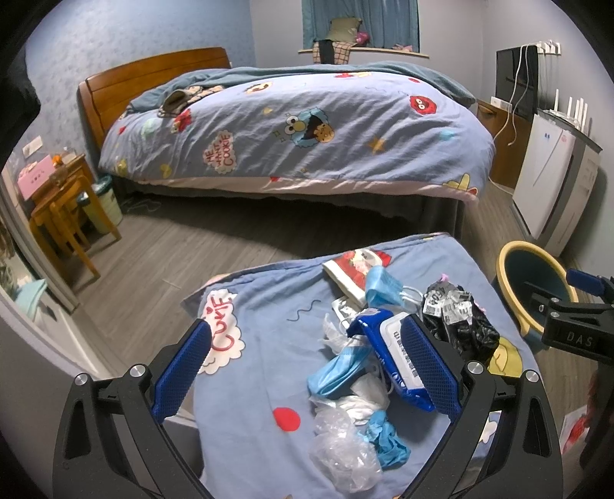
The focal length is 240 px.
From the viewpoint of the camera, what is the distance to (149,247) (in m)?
0.894

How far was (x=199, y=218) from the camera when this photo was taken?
3.288 feet

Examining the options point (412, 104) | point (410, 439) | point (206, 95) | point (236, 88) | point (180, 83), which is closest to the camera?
point (410, 439)

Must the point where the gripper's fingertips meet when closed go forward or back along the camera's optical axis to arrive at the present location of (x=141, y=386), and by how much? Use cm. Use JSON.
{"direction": "back", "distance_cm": 7.4}

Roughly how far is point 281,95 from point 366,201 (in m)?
0.420

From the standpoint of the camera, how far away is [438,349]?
0.077 meters

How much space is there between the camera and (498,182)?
1117 millimetres

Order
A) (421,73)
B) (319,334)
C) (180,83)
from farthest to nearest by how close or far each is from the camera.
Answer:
(180,83) > (421,73) > (319,334)

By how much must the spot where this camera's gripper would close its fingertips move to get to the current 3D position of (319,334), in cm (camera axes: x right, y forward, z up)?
(1.8, 20.4, -8.4)

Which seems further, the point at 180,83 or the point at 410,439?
the point at 180,83

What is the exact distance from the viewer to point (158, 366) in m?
0.069

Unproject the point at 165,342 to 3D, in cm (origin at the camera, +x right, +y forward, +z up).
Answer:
(-41.8, 57.2, -26.1)

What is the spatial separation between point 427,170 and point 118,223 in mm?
1541

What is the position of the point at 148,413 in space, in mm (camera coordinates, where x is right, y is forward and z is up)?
(-47, 46, -47)

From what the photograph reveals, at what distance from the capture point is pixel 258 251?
32.13 inches

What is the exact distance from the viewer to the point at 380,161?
530 mm

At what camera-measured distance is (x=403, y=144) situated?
489 millimetres

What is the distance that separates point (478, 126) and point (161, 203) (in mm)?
1488

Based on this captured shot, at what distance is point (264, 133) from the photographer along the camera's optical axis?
0.652 meters

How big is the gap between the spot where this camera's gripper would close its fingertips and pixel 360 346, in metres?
0.164

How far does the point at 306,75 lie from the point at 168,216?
0.922 metres

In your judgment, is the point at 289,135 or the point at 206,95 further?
the point at 206,95

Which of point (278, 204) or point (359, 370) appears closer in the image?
point (359, 370)

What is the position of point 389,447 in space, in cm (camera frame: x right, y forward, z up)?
(9.2, 18.6, -21.6)

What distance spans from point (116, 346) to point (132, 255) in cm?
46.4

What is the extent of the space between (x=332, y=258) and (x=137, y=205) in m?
1.415

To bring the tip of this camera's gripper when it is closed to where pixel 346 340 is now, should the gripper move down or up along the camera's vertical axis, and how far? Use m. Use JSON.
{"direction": "down", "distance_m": 0.077}
